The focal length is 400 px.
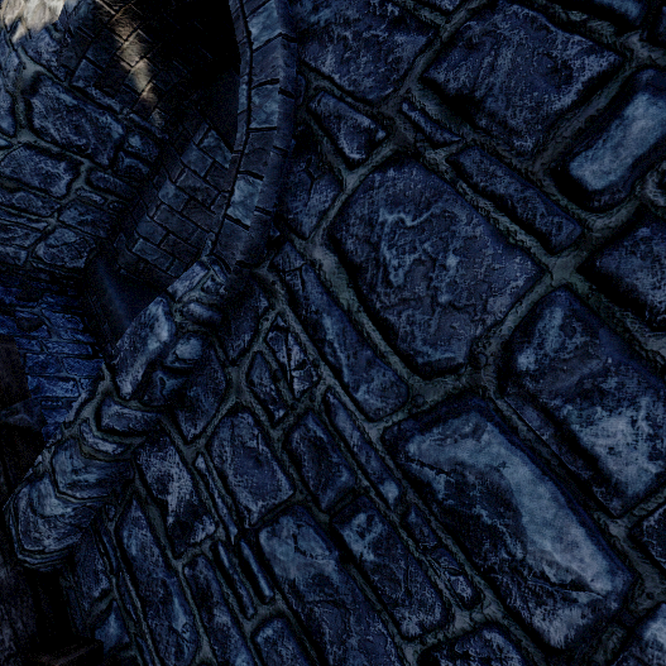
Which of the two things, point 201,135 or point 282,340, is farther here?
point 201,135

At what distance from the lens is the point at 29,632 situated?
8.36 feet

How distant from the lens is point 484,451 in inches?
55.0

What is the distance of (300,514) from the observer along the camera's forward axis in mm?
1794

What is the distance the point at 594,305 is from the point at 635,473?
53cm

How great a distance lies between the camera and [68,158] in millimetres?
4232

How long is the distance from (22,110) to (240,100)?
9.19 feet

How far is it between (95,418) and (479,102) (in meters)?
2.48

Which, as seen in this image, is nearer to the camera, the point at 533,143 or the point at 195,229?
the point at 533,143

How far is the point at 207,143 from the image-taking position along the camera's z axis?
4.19m

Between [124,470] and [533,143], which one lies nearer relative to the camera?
[533,143]

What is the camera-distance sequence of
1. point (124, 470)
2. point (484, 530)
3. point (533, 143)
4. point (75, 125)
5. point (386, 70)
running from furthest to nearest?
point (75, 125) → point (124, 470) → point (386, 70) → point (533, 143) → point (484, 530)

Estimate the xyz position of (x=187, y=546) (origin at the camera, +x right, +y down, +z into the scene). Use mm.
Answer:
(-785, 1164, 2165)

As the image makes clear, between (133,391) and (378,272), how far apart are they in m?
1.49

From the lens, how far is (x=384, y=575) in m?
1.53

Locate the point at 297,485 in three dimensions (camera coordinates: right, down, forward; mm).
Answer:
(-159, 705, 1823)

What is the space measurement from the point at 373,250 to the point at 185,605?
209 cm

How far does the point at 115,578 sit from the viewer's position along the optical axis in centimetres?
248

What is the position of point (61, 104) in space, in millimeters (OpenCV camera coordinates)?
(-2422, -2034, 3898)

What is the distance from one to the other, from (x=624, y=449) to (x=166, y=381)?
2123 mm

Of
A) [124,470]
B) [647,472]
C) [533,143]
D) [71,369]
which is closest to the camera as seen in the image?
[647,472]

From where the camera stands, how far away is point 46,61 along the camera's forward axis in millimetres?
3664

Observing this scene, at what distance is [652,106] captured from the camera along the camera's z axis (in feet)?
4.19
